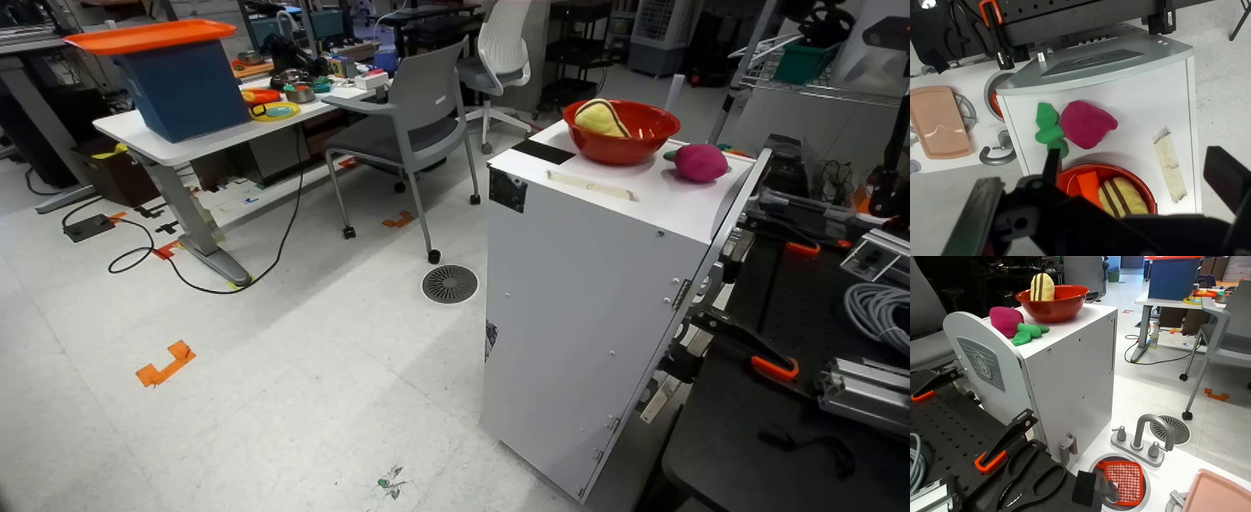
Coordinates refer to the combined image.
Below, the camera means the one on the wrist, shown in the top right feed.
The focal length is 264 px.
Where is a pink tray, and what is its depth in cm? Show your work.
Location: (937, 122)
Endpoints: (924, 86), (950, 158)
Apparent span = sqrt((950 - 924)^2 + (158 - 86)^2) = 77 px
Real span: about 22.3 cm
Depth = focal length * real span / apparent span = 264 * 22.3 / 77 = 76.5 cm
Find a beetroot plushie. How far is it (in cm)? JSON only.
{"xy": [1087, 124], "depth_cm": 31.2}
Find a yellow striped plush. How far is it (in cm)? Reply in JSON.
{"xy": [1121, 198], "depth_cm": 34.9}
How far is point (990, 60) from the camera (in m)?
0.746
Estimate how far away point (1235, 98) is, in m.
1.137
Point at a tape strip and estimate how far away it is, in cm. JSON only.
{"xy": [1169, 165], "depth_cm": 37.5}
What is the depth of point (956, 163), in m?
0.836
